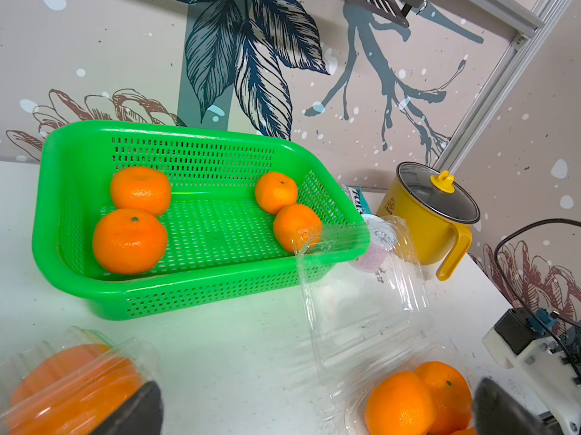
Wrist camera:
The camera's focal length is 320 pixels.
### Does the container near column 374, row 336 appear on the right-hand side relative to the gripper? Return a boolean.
true

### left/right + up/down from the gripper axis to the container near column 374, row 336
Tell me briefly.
Move 9 cm to the right and 26 cm down.

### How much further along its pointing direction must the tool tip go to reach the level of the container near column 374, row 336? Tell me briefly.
26 cm more.

